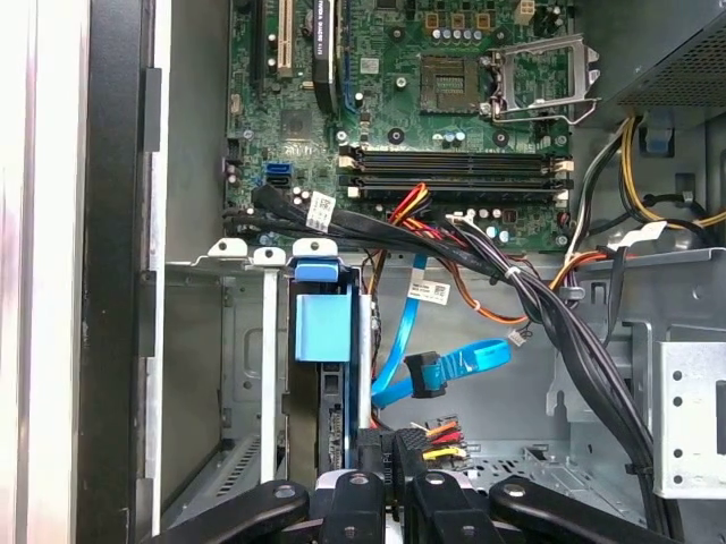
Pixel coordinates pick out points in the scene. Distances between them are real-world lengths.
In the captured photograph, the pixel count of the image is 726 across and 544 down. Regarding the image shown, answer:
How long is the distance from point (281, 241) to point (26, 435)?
0.789 ft

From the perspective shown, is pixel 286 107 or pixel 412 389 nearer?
pixel 412 389

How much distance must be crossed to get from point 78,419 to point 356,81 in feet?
0.887

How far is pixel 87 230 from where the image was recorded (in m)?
0.160

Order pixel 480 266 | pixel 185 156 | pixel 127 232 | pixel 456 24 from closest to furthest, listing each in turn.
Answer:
1. pixel 127 232
2. pixel 185 156
3. pixel 480 266
4. pixel 456 24

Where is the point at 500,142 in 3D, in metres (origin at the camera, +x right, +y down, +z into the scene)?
(0.100, -0.096, 0.321)

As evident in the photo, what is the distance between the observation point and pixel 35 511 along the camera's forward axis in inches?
12.95

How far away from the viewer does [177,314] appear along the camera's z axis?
245 millimetres

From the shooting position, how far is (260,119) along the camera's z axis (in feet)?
1.049

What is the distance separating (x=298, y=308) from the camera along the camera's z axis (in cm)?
17.5

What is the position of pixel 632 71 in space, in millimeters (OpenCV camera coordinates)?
(160, -121, 262)

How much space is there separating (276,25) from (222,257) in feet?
0.709

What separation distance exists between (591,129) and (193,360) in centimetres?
32.1

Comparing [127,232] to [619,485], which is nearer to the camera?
[127,232]

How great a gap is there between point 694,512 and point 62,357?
39.6cm

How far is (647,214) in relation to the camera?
291mm

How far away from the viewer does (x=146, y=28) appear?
165 millimetres

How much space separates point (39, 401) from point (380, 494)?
0.336 meters

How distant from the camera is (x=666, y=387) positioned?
173mm

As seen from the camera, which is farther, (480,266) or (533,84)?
(533,84)

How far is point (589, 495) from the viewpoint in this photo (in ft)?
0.865

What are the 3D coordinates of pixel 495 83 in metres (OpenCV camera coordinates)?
(0.097, -0.139, 0.322)

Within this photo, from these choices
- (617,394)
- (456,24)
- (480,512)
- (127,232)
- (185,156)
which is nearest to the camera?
(480,512)
